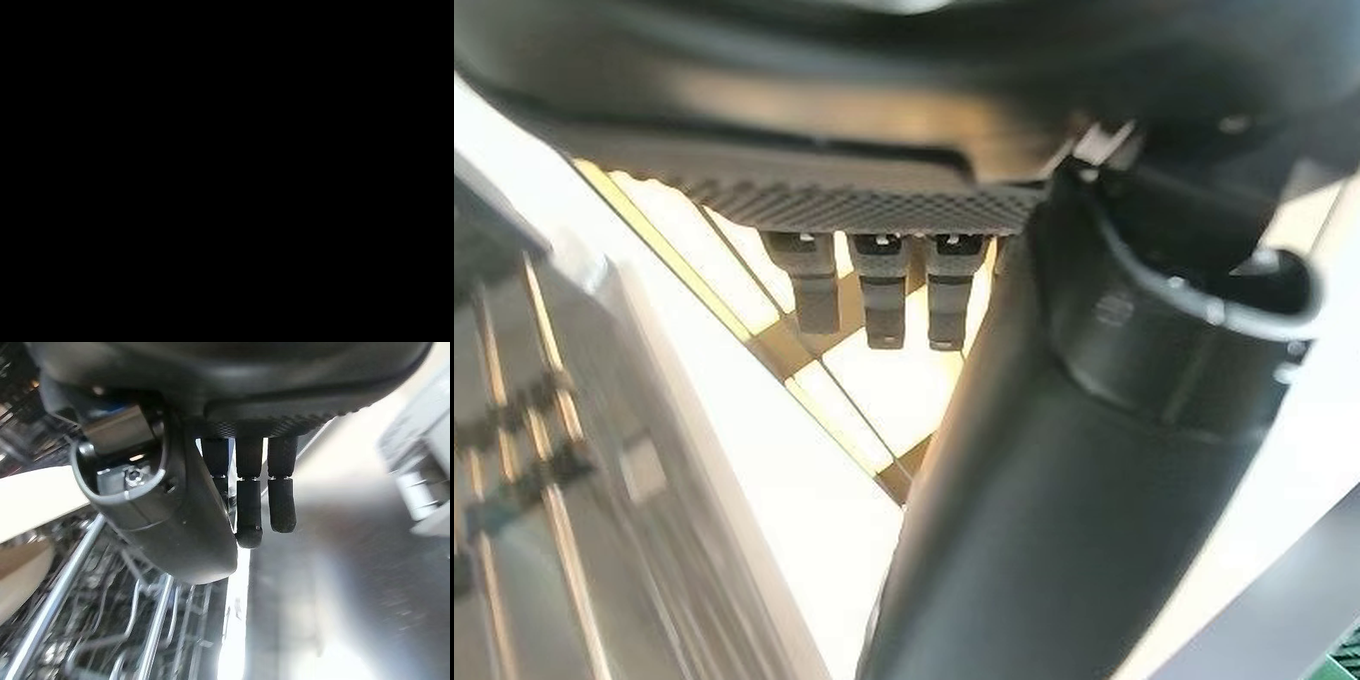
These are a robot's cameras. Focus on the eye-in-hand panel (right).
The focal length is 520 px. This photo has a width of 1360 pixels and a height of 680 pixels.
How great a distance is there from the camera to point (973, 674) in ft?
0.233

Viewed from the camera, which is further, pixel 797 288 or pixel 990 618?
pixel 797 288

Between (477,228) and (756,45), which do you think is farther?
(477,228)

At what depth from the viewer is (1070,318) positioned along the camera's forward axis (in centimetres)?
5.1

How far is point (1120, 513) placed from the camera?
5.5 centimetres

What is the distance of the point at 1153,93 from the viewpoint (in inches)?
1.83

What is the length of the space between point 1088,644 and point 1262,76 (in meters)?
0.067

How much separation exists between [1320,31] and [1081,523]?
0.164 feet

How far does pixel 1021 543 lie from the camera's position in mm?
59

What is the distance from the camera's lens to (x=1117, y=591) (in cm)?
6.0

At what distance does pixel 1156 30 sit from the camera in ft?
0.137

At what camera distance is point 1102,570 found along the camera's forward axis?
0.059m

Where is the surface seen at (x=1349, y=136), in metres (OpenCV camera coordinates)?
(0.044, -0.020, 0.051)

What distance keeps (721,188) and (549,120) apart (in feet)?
0.061

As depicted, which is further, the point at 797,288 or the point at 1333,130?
the point at 797,288

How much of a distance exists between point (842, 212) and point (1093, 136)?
0.040 m

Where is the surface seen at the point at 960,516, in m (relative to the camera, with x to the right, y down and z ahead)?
(0.006, 0.021, 0.061)

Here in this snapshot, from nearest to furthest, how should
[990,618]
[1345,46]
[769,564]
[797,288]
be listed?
[1345,46] < [990,618] < [797,288] < [769,564]

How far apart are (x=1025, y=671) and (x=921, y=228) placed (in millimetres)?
67

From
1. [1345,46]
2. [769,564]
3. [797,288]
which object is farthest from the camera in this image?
[769,564]

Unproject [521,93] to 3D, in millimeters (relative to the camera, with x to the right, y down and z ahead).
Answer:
(-34, -22, 51)

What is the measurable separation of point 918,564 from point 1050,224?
4.6 cm

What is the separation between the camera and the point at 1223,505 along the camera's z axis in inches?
2.13
